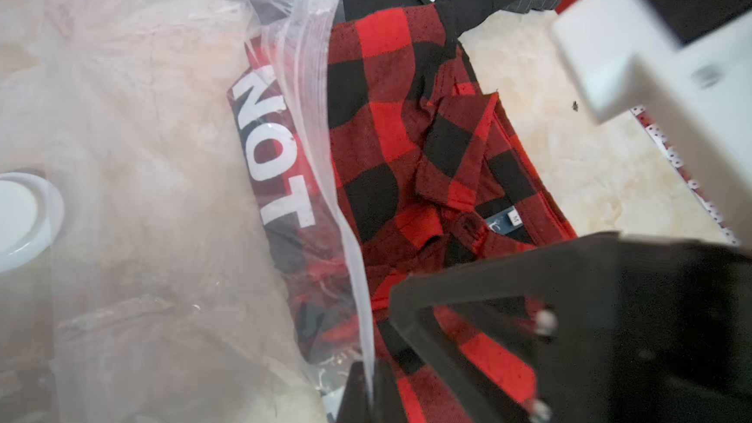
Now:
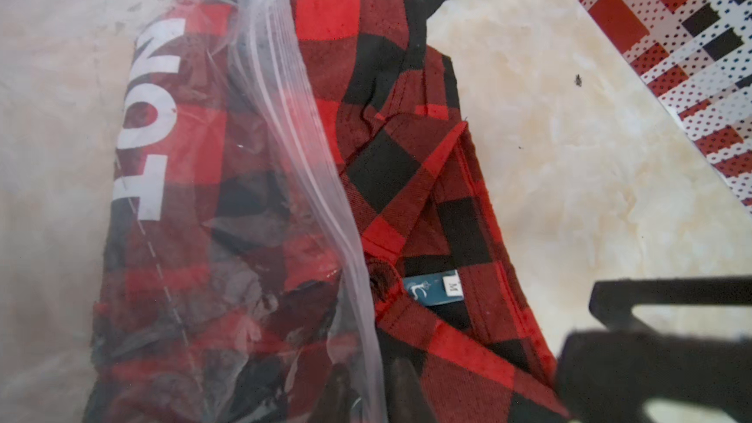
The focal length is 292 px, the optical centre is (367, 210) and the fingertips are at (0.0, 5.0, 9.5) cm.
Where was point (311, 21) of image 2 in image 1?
[371, 40]
